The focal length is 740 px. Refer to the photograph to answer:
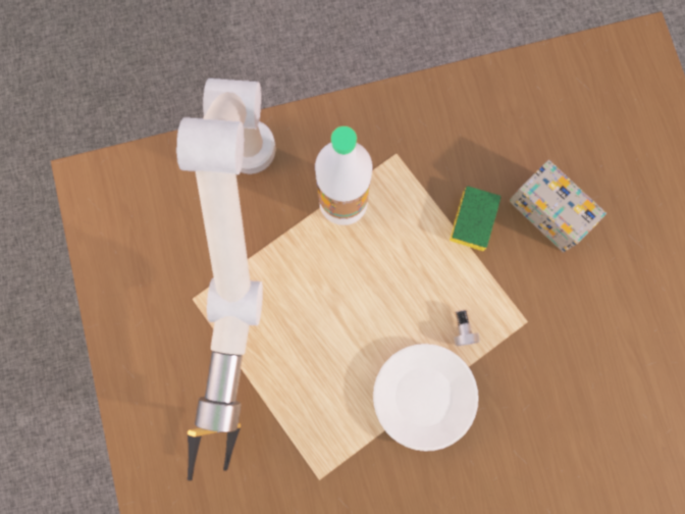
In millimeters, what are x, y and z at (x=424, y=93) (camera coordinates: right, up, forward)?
(134, 268, 1205)

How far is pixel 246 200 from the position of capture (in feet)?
3.848

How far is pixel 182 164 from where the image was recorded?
0.858 metres

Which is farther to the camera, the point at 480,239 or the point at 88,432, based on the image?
the point at 88,432

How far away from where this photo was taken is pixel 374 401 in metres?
1.092

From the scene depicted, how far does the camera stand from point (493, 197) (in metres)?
1.141

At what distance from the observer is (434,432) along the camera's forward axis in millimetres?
1098

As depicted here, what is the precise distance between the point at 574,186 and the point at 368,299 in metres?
0.354

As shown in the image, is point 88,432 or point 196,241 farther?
point 88,432

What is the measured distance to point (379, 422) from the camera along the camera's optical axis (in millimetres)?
1110

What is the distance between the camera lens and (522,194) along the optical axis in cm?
110.8

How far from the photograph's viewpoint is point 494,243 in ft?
3.809

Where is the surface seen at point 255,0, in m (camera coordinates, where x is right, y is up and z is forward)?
(-0.245, 0.721, 2.072)

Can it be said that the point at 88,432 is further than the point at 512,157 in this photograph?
Yes

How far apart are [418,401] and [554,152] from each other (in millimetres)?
454

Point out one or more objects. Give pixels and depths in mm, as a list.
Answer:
- box (557, 206): 1097 mm
- bottle (344, 177): 952 mm
- bolt (465, 330): 1106 mm
- plate (425, 397): 1113 mm

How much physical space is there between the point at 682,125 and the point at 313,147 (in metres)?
0.599

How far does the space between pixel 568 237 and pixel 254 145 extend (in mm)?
489
